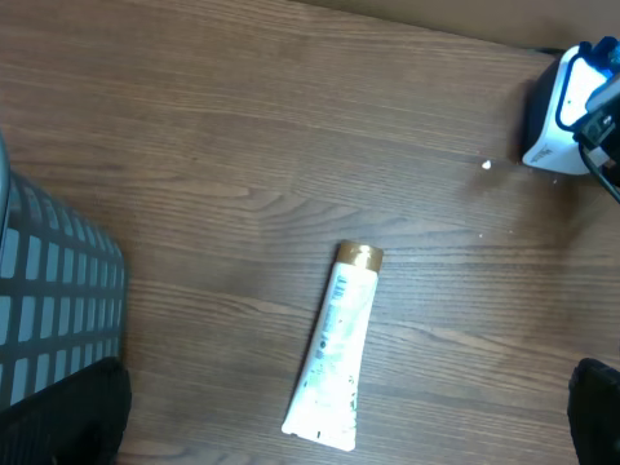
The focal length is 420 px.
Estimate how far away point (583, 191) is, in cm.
52.2
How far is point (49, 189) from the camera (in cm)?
47.0
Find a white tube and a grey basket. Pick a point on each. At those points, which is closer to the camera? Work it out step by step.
White tube: at (319, 420), depth ≈ 43.3 cm
Grey basket: at (26, 266), depth ≈ 24.1 cm
Depths: 24.1 < 43.3
Answer: grey basket
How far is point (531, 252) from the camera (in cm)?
50.3
